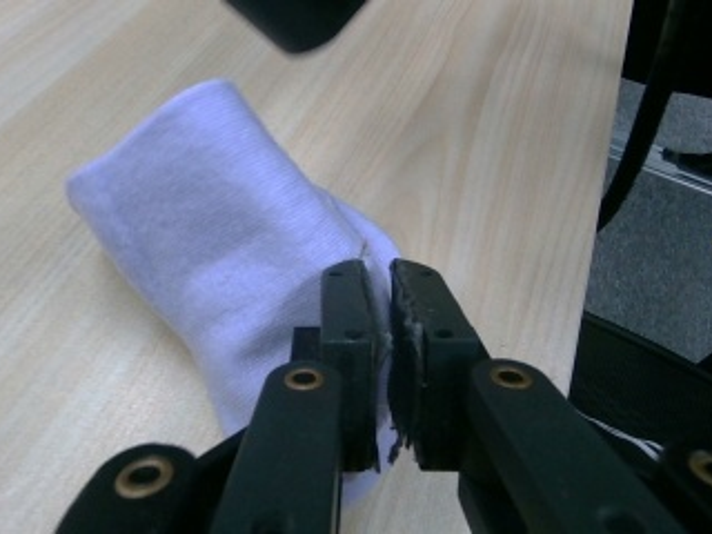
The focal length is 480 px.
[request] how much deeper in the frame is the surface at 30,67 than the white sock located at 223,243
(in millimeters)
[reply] 75 mm
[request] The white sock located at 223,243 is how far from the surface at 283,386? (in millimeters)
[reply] 37 mm
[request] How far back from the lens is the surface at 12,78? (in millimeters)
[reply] 160 mm
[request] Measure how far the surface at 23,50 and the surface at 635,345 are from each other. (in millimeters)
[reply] 400 mm
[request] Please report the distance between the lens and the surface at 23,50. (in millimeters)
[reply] 167 mm
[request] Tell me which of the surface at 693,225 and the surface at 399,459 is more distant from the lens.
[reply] The surface at 693,225
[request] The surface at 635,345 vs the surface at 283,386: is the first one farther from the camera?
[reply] Yes
